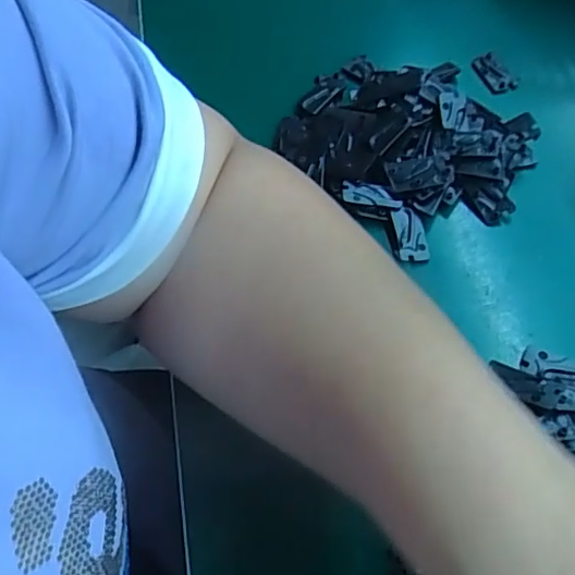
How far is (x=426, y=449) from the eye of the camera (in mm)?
169

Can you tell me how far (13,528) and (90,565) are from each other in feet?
0.112

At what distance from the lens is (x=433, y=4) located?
0.518m

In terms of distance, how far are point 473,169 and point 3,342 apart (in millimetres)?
259

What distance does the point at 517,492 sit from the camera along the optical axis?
157 millimetres

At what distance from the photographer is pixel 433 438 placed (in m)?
0.170

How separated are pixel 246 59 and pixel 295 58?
4.7 centimetres

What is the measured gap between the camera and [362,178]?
13.34 inches

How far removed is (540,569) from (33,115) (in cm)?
17.3

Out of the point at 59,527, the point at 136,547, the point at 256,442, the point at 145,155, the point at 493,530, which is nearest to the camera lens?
the point at 493,530

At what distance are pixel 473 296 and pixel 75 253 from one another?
19.8 cm

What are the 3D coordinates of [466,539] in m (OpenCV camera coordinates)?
(0.045, 0.063, 0.156)

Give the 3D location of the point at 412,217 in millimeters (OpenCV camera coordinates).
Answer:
(66, -37, 334)

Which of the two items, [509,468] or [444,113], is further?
[444,113]

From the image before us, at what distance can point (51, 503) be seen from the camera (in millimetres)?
174

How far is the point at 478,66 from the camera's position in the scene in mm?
394

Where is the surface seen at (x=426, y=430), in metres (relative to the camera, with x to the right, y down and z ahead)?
(0.038, 0.040, 0.172)

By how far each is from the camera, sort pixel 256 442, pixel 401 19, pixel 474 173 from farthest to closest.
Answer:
pixel 401 19, pixel 474 173, pixel 256 442

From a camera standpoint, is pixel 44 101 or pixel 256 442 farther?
pixel 256 442

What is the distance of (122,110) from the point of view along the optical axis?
0.645ft

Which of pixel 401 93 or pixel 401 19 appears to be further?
pixel 401 19

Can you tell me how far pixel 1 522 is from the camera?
16.0 centimetres
